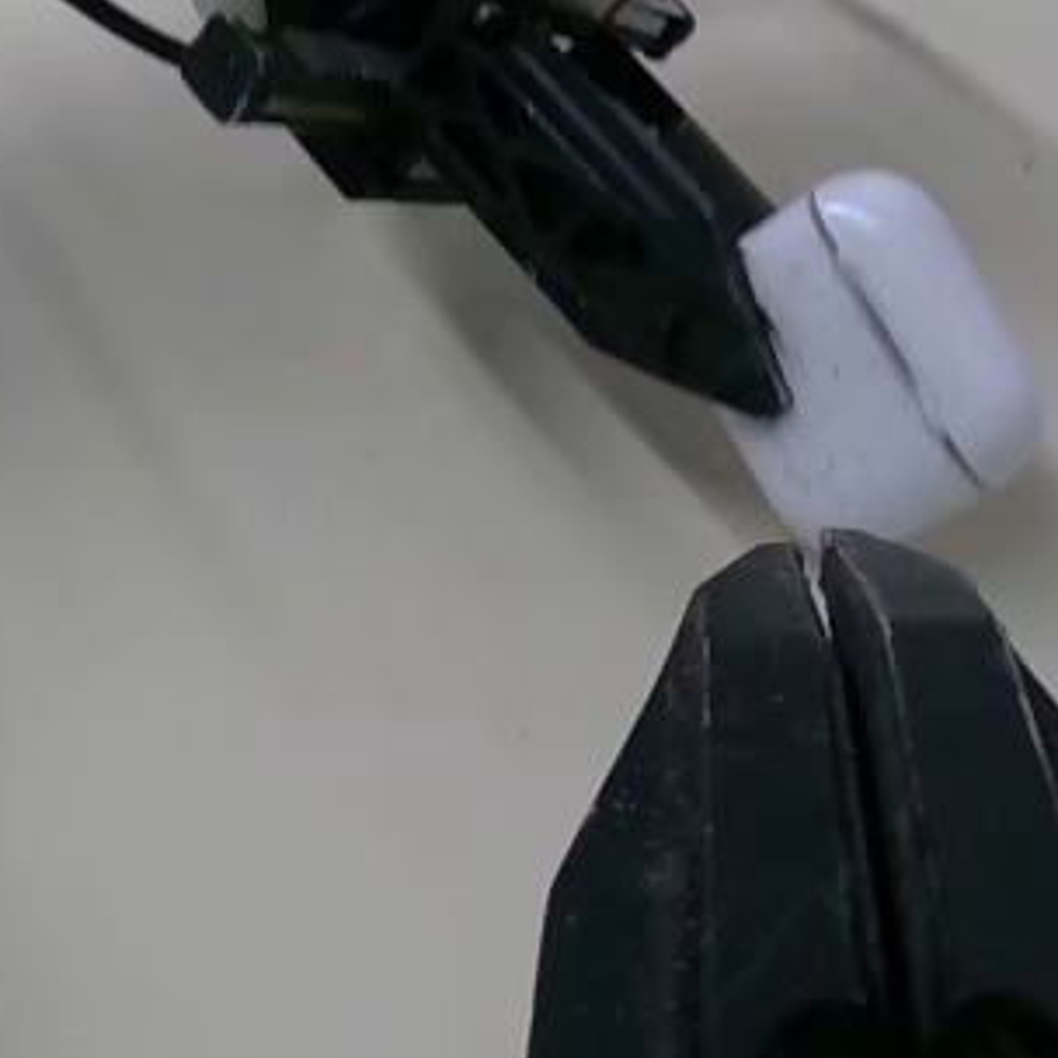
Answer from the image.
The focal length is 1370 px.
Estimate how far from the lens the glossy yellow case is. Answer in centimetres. There isn't a glossy yellow case in this view.
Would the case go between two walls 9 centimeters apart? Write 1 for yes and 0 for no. 1
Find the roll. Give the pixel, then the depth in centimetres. I can't tell, because I don't see any roll.
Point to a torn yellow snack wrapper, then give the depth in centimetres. I'd need a view that shows the torn yellow snack wrapper, and this one doesn't.
